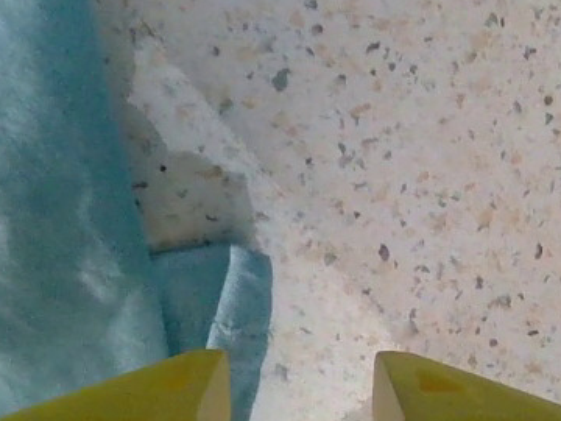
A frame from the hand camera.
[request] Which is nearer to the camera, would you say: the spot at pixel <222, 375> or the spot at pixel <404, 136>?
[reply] The spot at pixel <222, 375>
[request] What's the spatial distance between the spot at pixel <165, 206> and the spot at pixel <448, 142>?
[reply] 63 millimetres
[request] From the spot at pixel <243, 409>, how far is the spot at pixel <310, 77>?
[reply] 69 millimetres
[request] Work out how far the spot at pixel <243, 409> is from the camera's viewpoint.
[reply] 128 millimetres
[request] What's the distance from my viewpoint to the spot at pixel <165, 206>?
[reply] 114 millimetres
